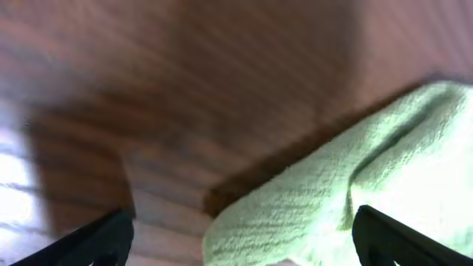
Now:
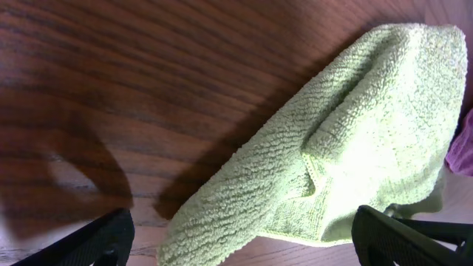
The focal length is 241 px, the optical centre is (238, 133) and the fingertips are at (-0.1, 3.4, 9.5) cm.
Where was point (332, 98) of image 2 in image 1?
[384, 140]
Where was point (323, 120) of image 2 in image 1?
[374, 158]
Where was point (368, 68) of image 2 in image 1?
[421, 119]
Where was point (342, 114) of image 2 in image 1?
[395, 156]
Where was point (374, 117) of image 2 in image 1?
[426, 165]
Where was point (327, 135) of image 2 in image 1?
[378, 173]
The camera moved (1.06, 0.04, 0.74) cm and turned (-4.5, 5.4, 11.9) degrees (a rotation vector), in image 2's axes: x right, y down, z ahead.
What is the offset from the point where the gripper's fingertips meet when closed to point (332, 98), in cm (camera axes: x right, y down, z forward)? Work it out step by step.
In image 1: (384, 140)
Lens distortion: small, but the parallax is too slight for a reliable depth
Depth: about 12.9 cm
Right of the camera = (x - centre x) * depth / focal length = (332 - 238) * 12.9 / 241 = 5.0 cm
Down from the camera = (y - centre y) * depth / focal length = (98 - 133) * 12.9 / 241 = -1.9 cm
Offset = (right, down, depth) - fingertips = (5.0, -1.9, 12.9) - (-0.1, 3.4, 9.5) = (5.1, -5.3, 3.4) cm
Between the fingers? no
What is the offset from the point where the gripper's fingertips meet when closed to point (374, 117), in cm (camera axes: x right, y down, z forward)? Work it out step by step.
In image 1: (426, 165)
Lens distortion: too large to triangulate
Depth: about 12.9 cm
Right of the camera = (x - centre x) * depth / focal length = (374 - 238) * 12.9 / 241 = 7.3 cm
Down from the camera = (y - centre y) * depth / focal length = (117 - 133) * 12.9 / 241 = -0.9 cm
Offset = (right, down, depth) - fingertips = (7.3, -0.9, 12.9) - (-0.1, 3.4, 9.5) = (7.4, -4.3, 3.4) cm
Between the fingers? no
